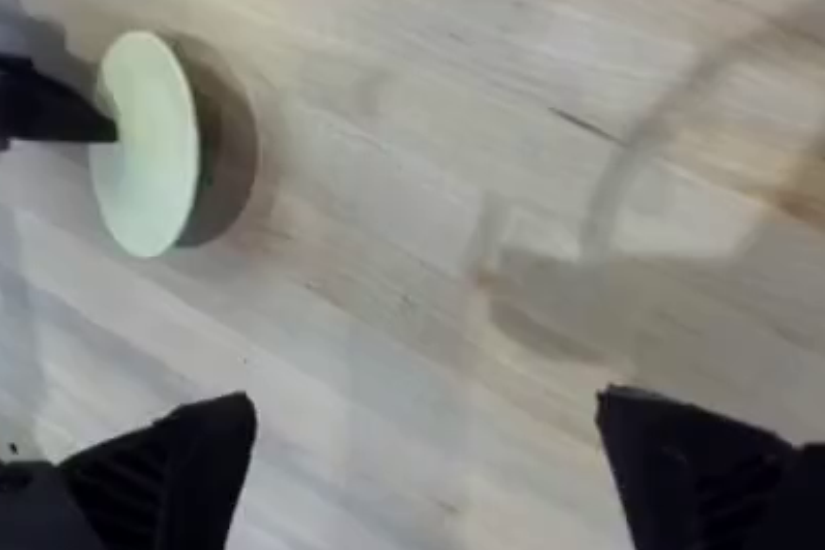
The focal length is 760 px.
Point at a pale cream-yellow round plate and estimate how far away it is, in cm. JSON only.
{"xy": [143, 166], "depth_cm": 41.4}
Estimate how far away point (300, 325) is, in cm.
41.9
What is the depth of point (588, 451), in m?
0.373
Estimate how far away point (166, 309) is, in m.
0.452
